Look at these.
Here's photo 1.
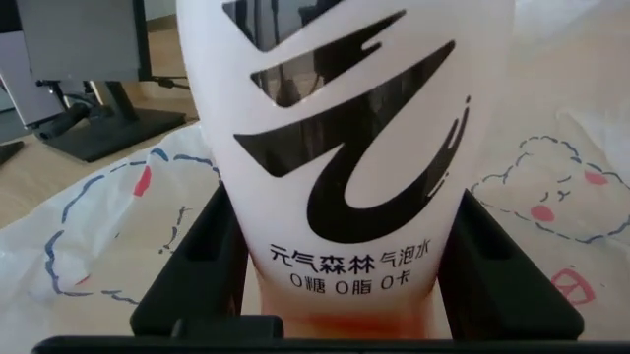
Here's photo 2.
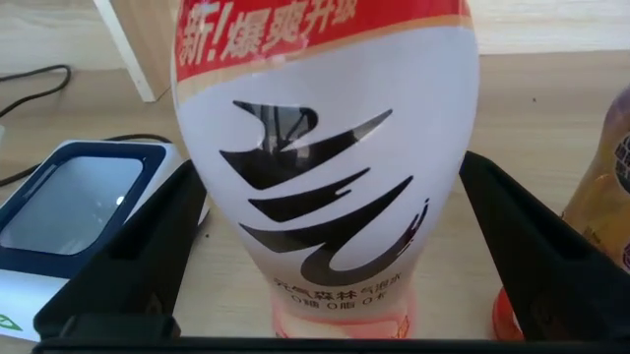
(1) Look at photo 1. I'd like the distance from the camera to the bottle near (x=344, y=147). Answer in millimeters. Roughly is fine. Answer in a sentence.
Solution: Relative to the camera, the bottle near (x=344, y=147) sits at a depth of 62 millimetres.
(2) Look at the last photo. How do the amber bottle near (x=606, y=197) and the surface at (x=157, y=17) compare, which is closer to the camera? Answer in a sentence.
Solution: Measured from the camera, the closer of the amber bottle near (x=606, y=197) and the surface at (x=157, y=17) is the amber bottle near (x=606, y=197).
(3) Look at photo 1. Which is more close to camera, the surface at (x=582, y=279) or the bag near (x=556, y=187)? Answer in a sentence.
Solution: Of the surface at (x=582, y=279) and the bag near (x=556, y=187), the lower depth value goes to the surface at (x=582, y=279).
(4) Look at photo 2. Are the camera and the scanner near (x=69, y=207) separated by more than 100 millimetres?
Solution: yes
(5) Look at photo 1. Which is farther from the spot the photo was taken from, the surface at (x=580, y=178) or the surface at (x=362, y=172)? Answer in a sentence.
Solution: Of the pair the surface at (x=580, y=178) and the surface at (x=362, y=172), the one farther out is the surface at (x=580, y=178).
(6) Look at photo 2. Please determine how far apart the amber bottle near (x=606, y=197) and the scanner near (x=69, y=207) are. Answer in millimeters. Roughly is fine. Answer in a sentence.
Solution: The distance separating the amber bottle near (x=606, y=197) and the scanner near (x=69, y=207) is roughly 245 millimetres.
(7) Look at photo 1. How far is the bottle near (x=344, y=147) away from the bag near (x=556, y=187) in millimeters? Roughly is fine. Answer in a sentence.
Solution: The vector from the bottle near (x=344, y=147) to the bag near (x=556, y=187) has a length of 167 millimetres.
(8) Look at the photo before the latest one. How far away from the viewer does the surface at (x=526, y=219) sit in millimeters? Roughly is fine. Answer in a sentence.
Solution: The distance between the lens and the surface at (x=526, y=219) is 165 millimetres.
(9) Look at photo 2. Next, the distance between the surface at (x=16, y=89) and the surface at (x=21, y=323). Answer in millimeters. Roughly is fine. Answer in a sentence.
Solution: A straight line from the surface at (x=16, y=89) to the surface at (x=21, y=323) would be 451 millimetres long.
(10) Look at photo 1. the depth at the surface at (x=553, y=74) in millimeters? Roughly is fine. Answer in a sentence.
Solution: The estimated depth of the surface at (x=553, y=74) from the camera is 161 millimetres.
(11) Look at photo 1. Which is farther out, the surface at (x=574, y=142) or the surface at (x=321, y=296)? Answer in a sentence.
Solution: For the surface at (x=574, y=142) versus the surface at (x=321, y=296), the deeper object is the surface at (x=574, y=142).
